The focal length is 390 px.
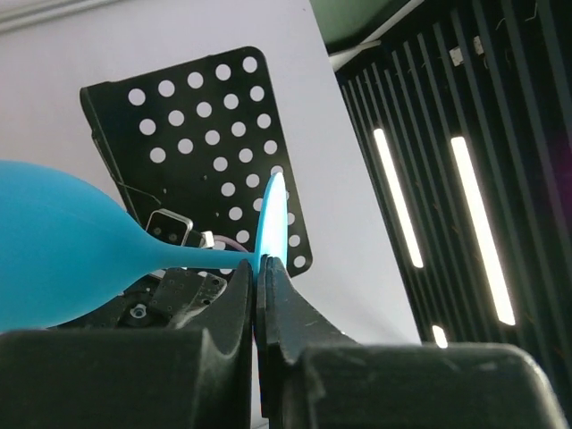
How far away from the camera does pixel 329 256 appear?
3.006 ft

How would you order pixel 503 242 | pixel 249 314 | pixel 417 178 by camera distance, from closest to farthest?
pixel 249 314
pixel 503 242
pixel 417 178

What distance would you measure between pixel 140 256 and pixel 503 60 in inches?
82.65

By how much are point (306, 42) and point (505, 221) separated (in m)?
1.77

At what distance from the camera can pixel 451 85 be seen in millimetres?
2142

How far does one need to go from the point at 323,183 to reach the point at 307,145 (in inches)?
3.79

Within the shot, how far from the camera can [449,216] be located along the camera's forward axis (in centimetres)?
264.6

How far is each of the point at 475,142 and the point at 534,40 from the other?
0.62 metres

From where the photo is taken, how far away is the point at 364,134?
3.33 m

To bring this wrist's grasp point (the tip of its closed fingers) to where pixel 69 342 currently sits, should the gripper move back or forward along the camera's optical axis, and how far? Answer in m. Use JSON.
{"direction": "back", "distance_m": 0.116}

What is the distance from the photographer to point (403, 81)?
2562 mm

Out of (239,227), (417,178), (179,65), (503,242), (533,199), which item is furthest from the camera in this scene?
(417,178)

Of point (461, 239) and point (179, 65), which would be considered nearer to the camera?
point (179, 65)

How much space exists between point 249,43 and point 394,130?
7.308 ft

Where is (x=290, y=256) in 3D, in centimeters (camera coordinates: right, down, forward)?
(0.8, 7.6, 69.2)

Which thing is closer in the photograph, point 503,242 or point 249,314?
point 249,314

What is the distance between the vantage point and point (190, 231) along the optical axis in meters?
0.41

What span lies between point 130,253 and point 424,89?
8.425 ft

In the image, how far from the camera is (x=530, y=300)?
218.9cm

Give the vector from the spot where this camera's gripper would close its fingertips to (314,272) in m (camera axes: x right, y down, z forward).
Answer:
(0.074, 0.116, 0.766)

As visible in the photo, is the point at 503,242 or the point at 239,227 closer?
the point at 239,227

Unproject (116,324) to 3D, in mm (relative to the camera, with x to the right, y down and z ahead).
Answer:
(-148, 96, 327)

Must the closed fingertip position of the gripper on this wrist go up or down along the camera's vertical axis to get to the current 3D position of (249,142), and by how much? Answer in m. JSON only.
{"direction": "up", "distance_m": 0.133}

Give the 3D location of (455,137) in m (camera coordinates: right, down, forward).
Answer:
(0.986, -0.452, 2.313)

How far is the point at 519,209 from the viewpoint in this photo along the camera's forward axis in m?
2.10

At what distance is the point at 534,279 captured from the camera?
84.06 inches

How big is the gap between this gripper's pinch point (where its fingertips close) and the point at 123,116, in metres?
0.46
